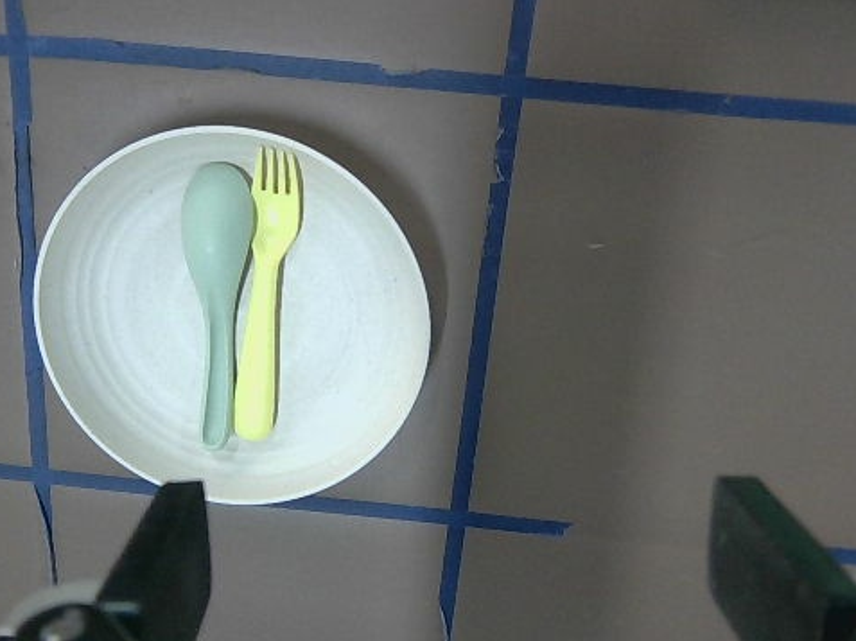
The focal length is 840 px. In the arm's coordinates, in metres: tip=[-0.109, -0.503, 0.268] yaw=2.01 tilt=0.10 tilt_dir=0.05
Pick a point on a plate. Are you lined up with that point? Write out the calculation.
Plate: at (130, 351)
Going straight down, the gripper lands at: (451, 212)
Offset right in the picture ~ -0.171 m
Offset up in the picture ~ -0.073 m
Picture right, in the arm's axes = (cos(yaw), sin(yaw)) = (cos(2.01), sin(2.01)) = (-0.425, 0.905)
Picture up, in the arm's axes = (-sin(yaw), cos(yaw)) = (-0.905, -0.425)
Move = offset right * picture right + offset up * picture up = -0.171 * (-0.425, 0.905) + (-0.073) * (-0.905, -0.425) = (0.139, -0.124) m
Target = tip + move = (-0.109, -0.503) + (0.139, -0.124) = (0.030, -0.627) m
Distance to move = sqrt(0.139**2 + (-0.124)**2) = 0.186 m
Lined up (within 0.02 m)? 0.186 >= 0.02, so no
